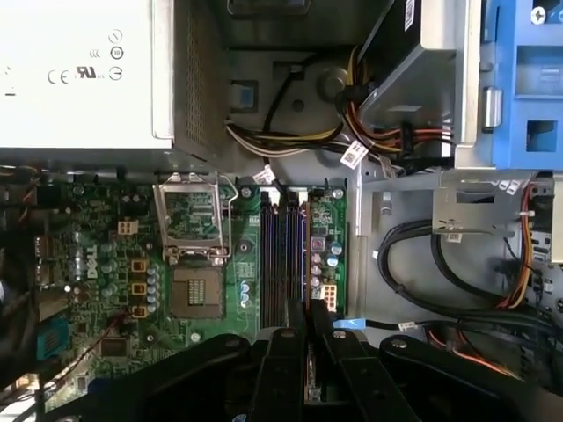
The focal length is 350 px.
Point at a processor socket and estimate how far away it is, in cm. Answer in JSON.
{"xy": [194, 294], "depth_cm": 27.7}
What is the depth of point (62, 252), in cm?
27.5
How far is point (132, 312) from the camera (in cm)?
27.7
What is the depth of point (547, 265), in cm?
25.7
